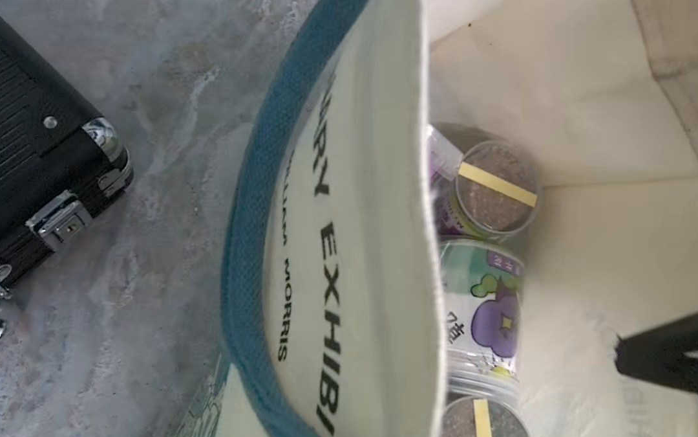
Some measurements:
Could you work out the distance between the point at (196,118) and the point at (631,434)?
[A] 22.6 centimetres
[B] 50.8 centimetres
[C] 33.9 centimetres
C
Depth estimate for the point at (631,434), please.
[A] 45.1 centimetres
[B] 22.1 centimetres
B
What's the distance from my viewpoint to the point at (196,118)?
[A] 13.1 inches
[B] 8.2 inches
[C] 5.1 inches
A
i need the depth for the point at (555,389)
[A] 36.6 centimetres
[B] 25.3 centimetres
B
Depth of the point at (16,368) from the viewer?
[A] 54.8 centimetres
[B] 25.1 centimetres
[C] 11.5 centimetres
B
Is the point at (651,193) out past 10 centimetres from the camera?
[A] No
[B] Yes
B
